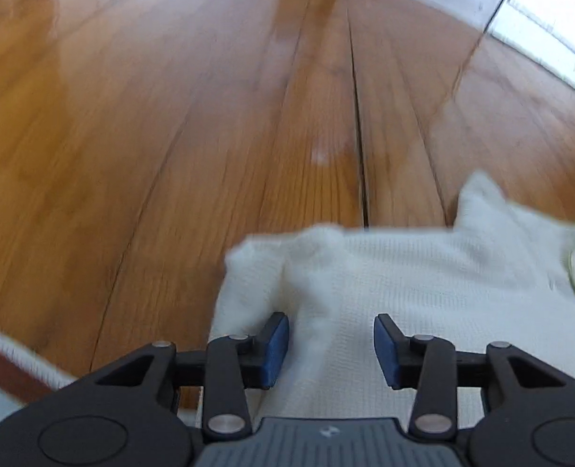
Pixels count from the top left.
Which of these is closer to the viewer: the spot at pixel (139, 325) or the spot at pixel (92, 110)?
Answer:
spot at pixel (139, 325)
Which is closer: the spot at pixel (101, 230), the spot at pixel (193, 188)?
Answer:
spot at pixel (101, 230)
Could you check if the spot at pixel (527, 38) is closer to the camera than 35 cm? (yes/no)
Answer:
No.
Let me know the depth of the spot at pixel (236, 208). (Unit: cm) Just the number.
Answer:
26.1
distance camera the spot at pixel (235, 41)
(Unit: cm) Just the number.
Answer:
42.7
